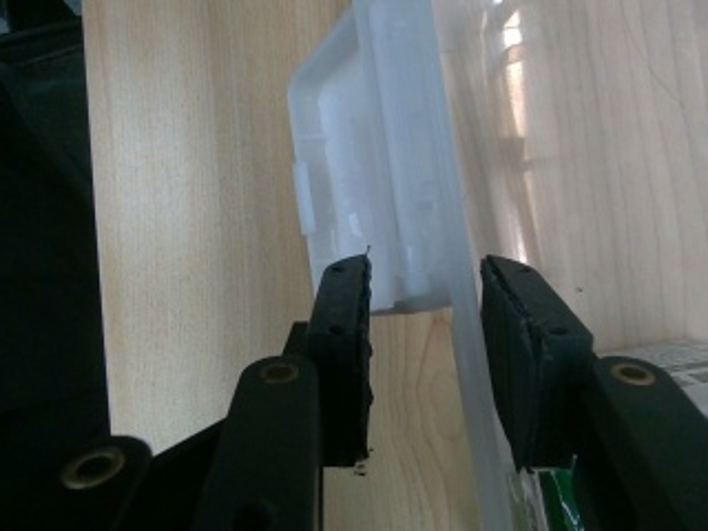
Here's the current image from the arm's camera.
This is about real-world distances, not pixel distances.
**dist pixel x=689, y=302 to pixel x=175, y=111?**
The distance is about 20.8 centimeters.

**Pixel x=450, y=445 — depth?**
The camera is 17.5 centimeters from pixel x=450, y=445.

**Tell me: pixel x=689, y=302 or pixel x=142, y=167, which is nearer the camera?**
The nearer one is pixel x=689, y=302.

